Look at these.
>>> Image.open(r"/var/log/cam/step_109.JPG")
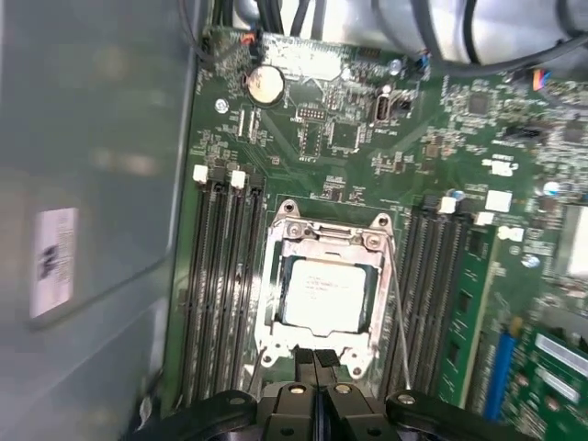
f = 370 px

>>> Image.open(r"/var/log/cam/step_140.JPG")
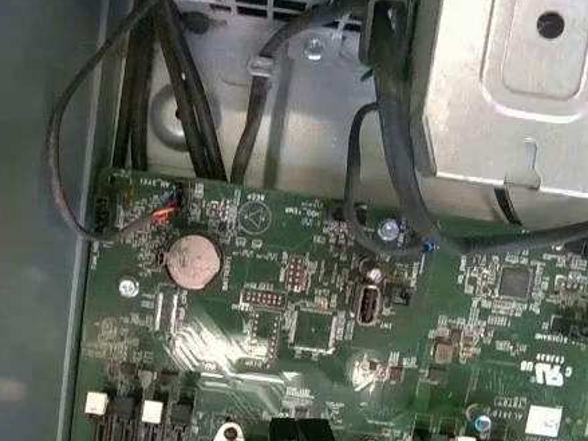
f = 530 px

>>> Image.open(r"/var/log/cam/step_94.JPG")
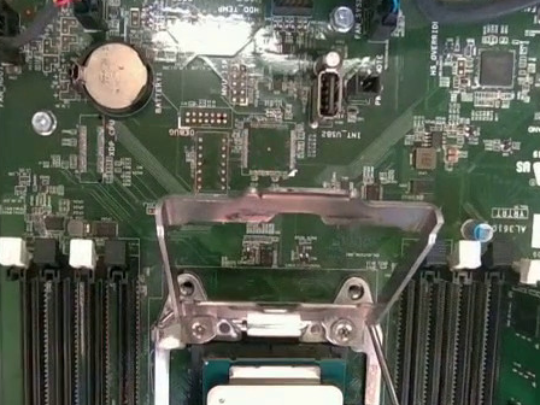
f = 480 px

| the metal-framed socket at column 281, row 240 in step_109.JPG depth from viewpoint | 21.7 centimetres. |
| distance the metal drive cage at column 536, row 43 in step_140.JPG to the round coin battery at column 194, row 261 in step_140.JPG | 13.0 centimetres. |
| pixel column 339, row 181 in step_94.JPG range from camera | 16.2 centimetres. |
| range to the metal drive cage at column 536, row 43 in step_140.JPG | 12.0 centimetres. |
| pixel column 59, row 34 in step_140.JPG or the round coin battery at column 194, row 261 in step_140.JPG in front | Pixel column 59, row 34 in step_140.JPG. |
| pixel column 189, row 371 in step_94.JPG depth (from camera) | 15.5 centimetres. |
